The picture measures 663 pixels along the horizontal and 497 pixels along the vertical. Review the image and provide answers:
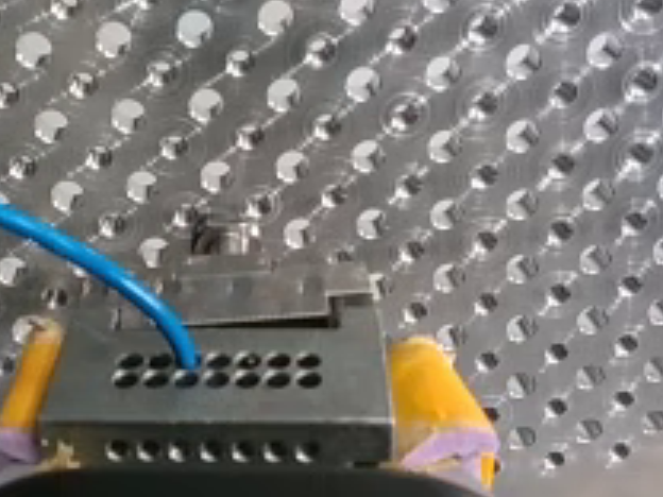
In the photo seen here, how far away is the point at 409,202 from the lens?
260 mm

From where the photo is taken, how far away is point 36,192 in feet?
0.818

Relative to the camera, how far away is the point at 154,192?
25.2cm

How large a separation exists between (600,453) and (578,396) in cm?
2.3

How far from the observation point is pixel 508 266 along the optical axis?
27.2 centimetres

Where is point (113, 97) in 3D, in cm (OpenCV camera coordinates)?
(-5.6, -3.9, 24.0)

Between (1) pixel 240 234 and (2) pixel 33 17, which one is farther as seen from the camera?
(1) pixel 240 234

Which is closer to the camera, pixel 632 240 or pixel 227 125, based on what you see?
pixel 227 125

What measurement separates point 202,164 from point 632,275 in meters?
0.123

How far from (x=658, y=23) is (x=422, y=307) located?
0.096 m

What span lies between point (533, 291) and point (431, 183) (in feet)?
0.150

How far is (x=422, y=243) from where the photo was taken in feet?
0.876

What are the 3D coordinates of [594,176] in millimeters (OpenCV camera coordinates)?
(69, -19, 262)

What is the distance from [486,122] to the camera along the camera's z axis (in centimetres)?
25.1

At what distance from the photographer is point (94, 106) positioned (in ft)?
0.786

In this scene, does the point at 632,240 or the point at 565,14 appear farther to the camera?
the point at 632,240

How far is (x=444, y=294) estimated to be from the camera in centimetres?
27.5

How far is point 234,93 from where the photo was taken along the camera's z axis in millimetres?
241

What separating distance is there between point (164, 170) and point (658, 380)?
6.22 inches

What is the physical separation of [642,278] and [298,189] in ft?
0.327

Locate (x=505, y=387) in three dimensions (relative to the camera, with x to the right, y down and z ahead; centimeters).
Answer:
(5.1, 4.1, 29.4)
